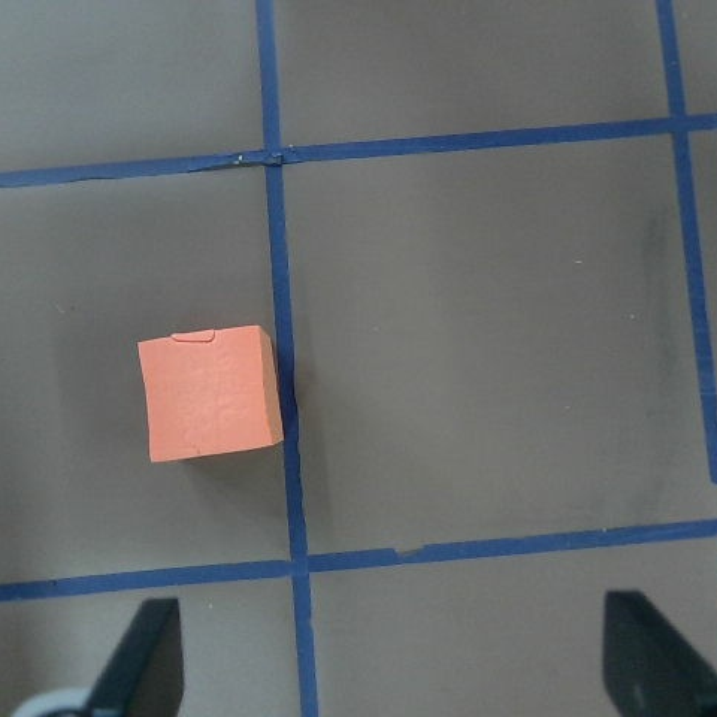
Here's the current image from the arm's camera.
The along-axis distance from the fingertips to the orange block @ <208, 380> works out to 18 cm.
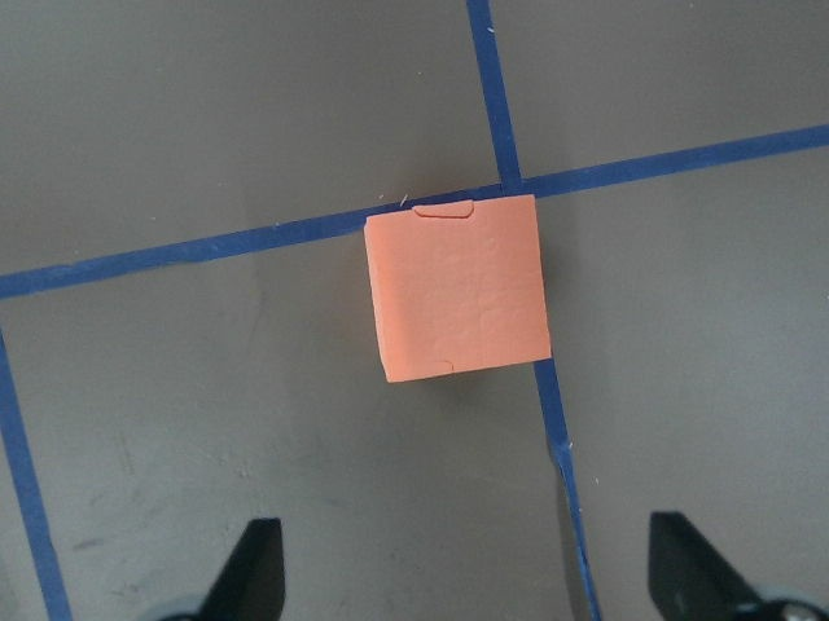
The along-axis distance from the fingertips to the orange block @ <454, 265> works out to 6 cm.
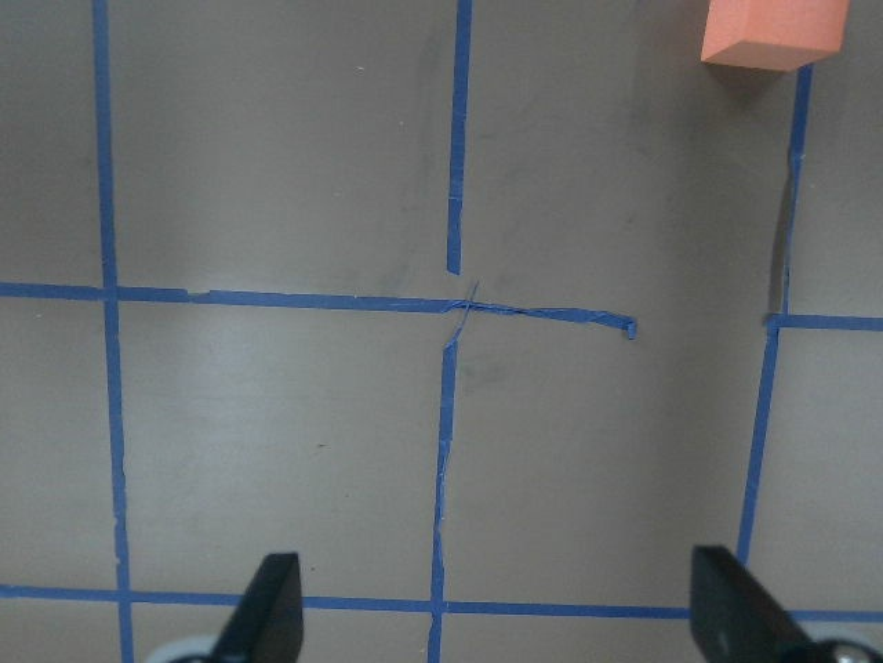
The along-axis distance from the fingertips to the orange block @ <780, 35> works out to 24 cm.
